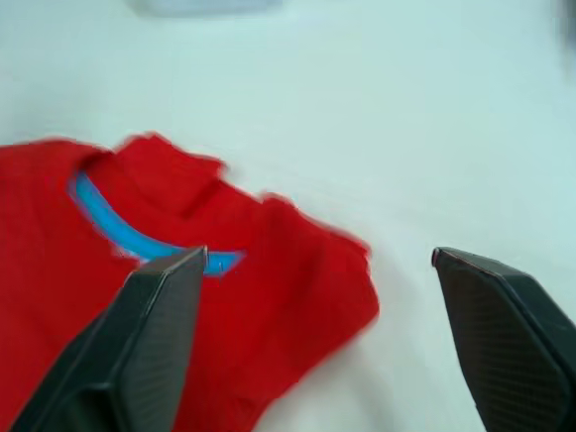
<question>Depth estimate for the spot at pixel column 446, row 285, please.
Options: 10 cm | 7 cm</question>
<answer>10 cm</answer>
<question>Estimate the camera's range to the spot at pixel column 320, row 273.
Options: 37 cm | 80 cm | 171 cm | 17 cm</question>
<answer>17 cm</answer>
<question>Compute the depth of the spot at pixel column 378, row 293 in camera coordinates.
Options: 24 cm | 17 cm</question>
<answer>17 cm</answer>
<question>Tell me the distance from the camera to the spot at pixel column 236, row 241.
Options: 20 cm | 86 cm | 53 cm | 32 cm</question>
<answer>20 cm</answer>
<question>What's the distance to the spot at pixel column 138, row 205 from the camera position?
Options: 75 cm | 140 cm | 21 cm | 40 cm</question>
<answer>21 cm</answer>
<question>Say how far the spot at pixel column 105, row 266 is from the spot at pixel column 236, row 241.
Options: 12 cm | 2 cm | 6 cm | 3 cm</question>
<answer>6 cm</answer>
<question>Camera distance of the spot at pixel column 105, row 266?
Options: 10 cm | 19 cm | 36 cm</question>
<answer>19 cm</answer>
